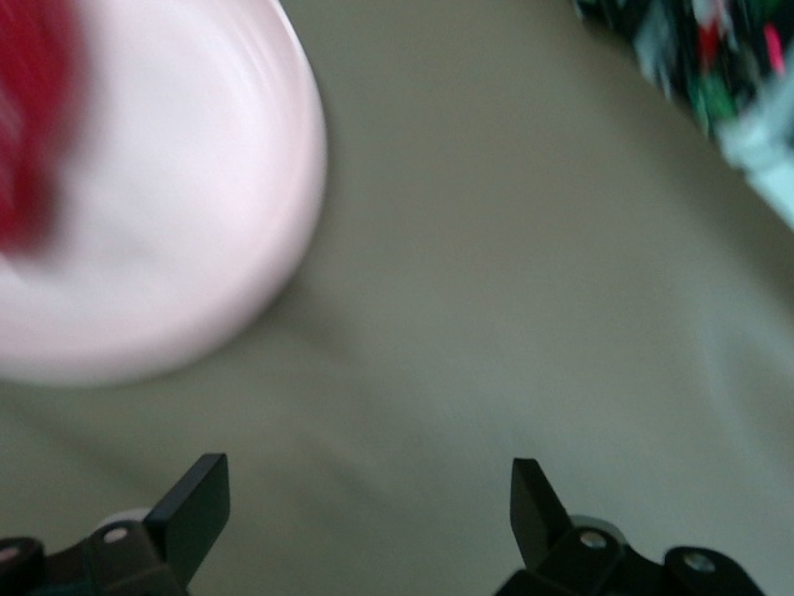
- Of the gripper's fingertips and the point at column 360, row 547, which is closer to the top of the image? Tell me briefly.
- The gripper's fingertips are closer to the top edge than the point at column 360, row 547.
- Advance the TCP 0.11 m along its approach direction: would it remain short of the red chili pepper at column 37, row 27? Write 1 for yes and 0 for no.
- 0
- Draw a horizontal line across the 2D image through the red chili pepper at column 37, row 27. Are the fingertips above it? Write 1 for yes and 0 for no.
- 0.
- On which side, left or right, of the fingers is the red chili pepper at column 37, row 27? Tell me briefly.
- Going by the photo, left.
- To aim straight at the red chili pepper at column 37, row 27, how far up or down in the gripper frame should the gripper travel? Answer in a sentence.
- Move 0.172 m up.
